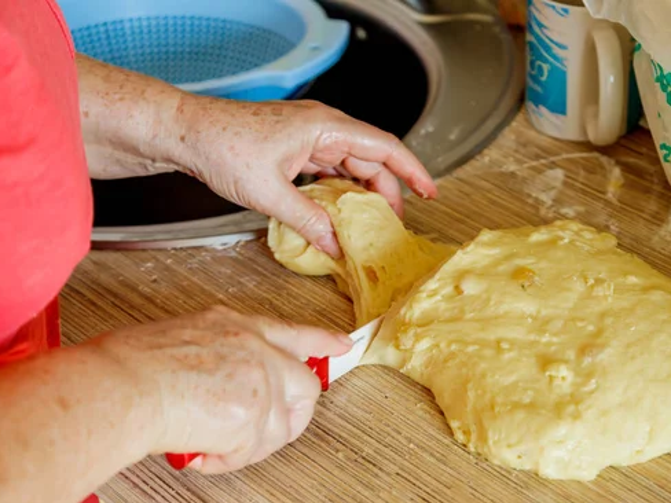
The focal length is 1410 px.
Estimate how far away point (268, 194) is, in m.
0.881
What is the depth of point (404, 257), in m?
0.889
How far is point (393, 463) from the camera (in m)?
0.793
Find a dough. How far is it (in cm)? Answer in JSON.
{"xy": [535, 336], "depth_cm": 81.0}
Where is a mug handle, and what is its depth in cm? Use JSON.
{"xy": [608, 88], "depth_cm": 98.8}
